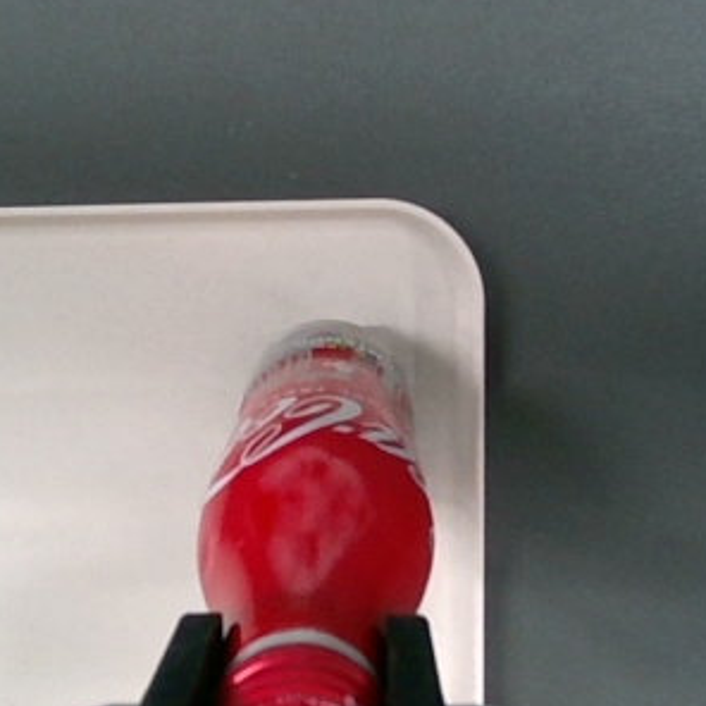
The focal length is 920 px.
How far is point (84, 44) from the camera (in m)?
0.320
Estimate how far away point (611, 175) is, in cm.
30.4
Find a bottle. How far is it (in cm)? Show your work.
Pixel: (316, 518)
Opposite edges: (206, 598), (418, 598)
Span in the image = 418 - 206 = 212 px
Actual span ≈ 3.7 cm
Depth = focal length · actual span / span in the image = 920 · 3.7 / 212 = 16.1 cm
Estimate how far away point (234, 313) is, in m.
0.318
